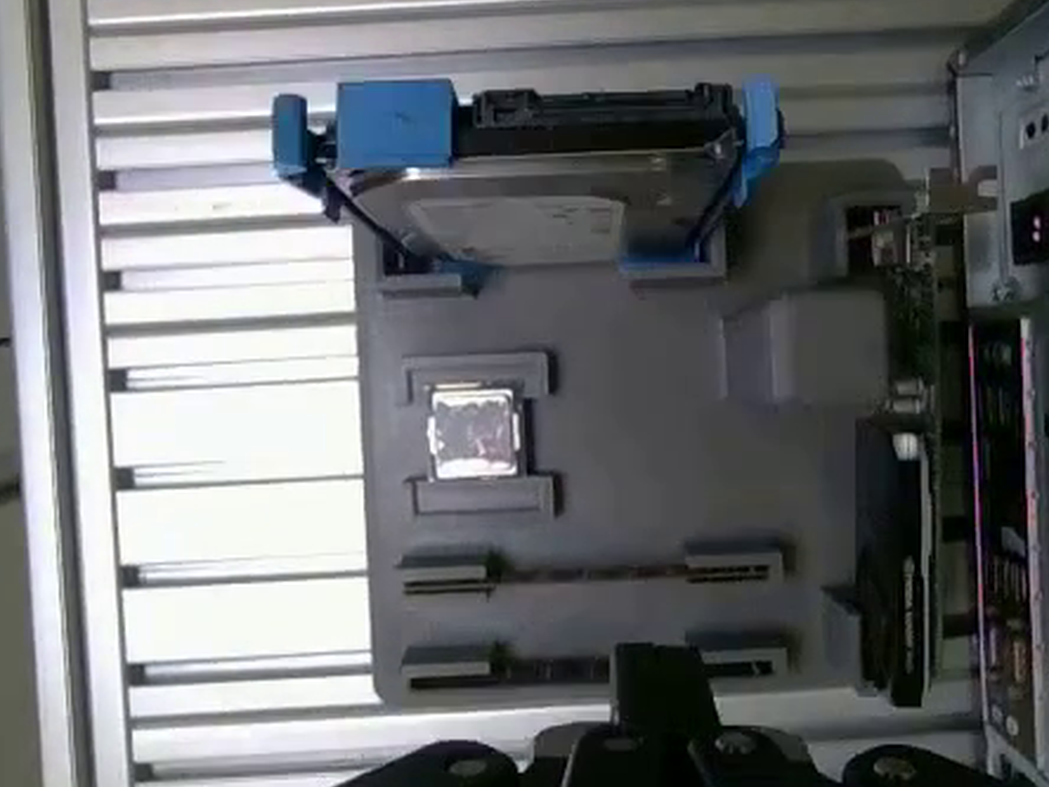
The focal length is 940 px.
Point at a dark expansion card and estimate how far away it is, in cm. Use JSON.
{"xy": [906, 497], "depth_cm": 29.2}
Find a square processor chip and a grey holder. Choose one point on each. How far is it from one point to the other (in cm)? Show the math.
Square processor chip: at (473, 431), depth ≈ 35.1 cm
Grey holder: at (615, 436), depth ≈ 36.3 cm
Offset across the image ≈ 5.3 cm
Depth offset = 36.3 − 35.1 = 1.2 cm
Distance = √(offset across the image² + depth offset²) = √(5.3² + 1.2²) = 5.4 cm
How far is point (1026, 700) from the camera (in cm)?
32.5
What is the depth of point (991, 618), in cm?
35.1
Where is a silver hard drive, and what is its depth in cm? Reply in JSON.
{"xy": [535, 185], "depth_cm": 23.1}
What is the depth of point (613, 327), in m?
0.36
